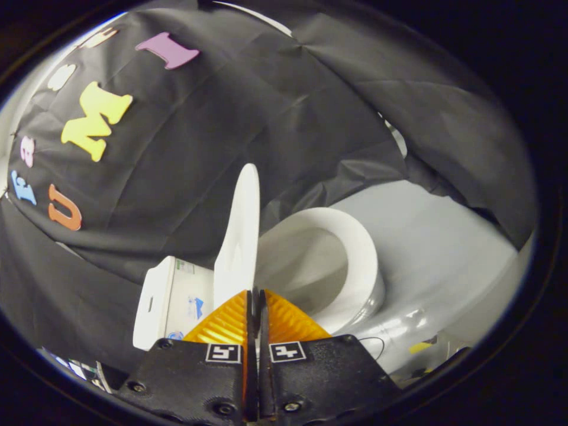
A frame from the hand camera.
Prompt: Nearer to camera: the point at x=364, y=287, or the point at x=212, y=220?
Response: That's the point at x=364, y=287.

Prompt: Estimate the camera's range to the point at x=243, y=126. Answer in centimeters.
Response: Roughly 73.8 centimetres.

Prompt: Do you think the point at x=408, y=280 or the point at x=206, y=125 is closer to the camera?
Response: The point at x=408, y=280, it seems.

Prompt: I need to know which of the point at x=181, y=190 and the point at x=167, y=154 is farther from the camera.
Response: The point at x=181, y=190 is further.

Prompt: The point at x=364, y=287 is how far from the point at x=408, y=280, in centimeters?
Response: It's about 39.7 centimetres.

